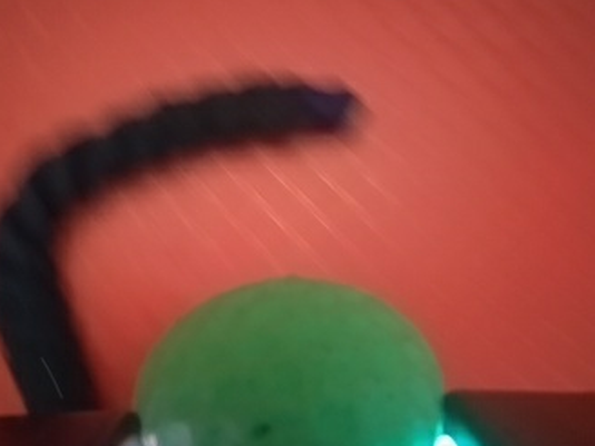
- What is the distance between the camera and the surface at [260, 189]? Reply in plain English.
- Approximately 158mm.
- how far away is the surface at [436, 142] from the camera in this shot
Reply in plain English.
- It's 164mm away.
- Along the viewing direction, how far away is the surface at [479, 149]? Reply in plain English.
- Somewhere near 165mm.
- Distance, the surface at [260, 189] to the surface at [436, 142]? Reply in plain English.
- Somewhere around 49mm.
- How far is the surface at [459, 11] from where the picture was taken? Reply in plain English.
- 166mm, roughly.
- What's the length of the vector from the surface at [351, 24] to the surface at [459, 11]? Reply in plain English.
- I get 31mm.
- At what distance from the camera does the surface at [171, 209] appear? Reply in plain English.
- I'd estimate 155mm.
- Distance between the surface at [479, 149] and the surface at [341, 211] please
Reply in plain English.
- Looks like 42mm.
